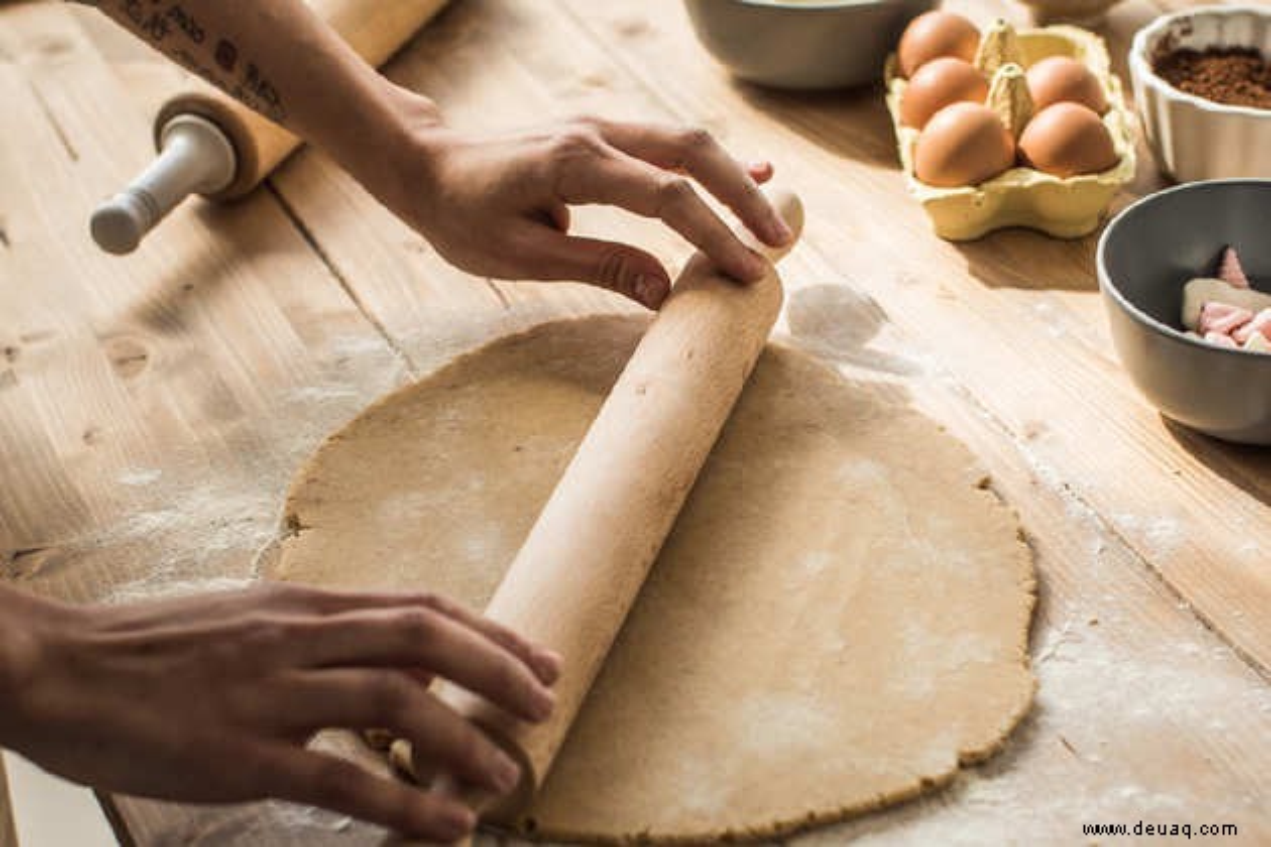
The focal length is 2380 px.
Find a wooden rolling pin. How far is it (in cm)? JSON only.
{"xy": [622, 495], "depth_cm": 91.6}
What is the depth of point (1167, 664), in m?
0.922
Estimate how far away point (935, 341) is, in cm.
109.6
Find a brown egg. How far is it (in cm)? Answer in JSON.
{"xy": [963, 146], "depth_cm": 112.7}
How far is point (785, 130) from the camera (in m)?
1.264
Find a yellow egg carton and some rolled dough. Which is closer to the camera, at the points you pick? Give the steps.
Yellow egg carton: pixel (1015, 111), depth ≈ 114.8 cm
Rolled dough: pixel (745, 595), depth ≈ 93.4 cm
Compare the depths: 93.4 < 114.8
Answer: rolled dough
